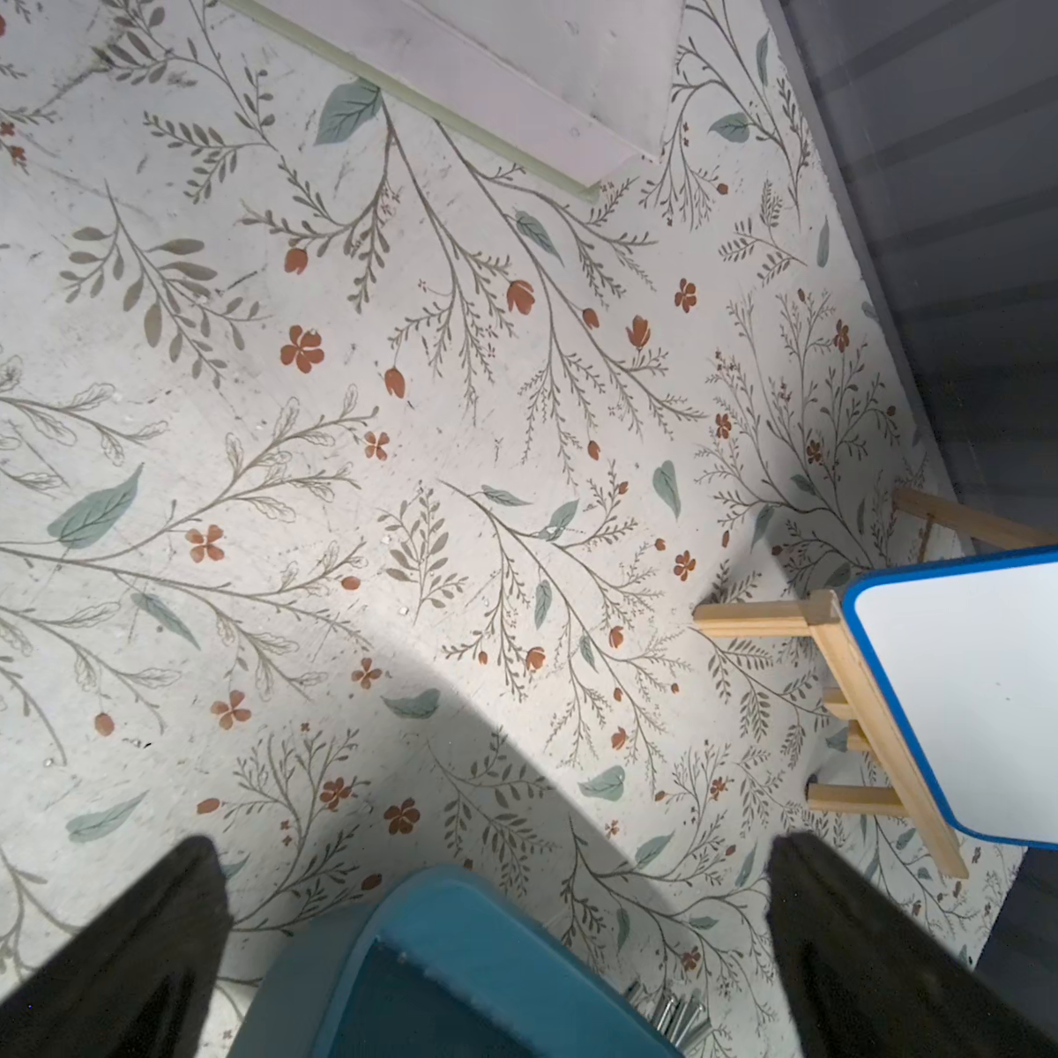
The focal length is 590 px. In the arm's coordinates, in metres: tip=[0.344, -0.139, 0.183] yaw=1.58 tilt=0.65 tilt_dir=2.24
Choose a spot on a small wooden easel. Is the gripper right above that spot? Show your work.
Small wooden easel: at (812, 619)
Going straight down, the gripper lands at: (276, 629)
Offset right in the picture ~ 0.232 m
Offset up in the picture ~ -0.008 m
Picture right, in the arm's axes = (cos(yaw), sin(yaw)) = (cos(1.58), sin(1.58)) = (-0.009, 1.000)
Picture up, in the arm's axes = (-sin(yaw), cos(yaw)) = (-1.000, -0.009)
Move = offset right * picture right + offset up * picture up = 0.232 * (-0.009, 1.000) + (-0.008) * (-1.000, -0.009) = (0.006, 0.232) m
Goal = tip + move = (0.344, -0.139) + (0.006, 0.232) = (0.350, 0.093) m
Length of the move = sqrt(0.006**2 + 0.232**2) = 0.232 m
Lined up (within 0.02 m)? 0.232 >= 0.02, so no
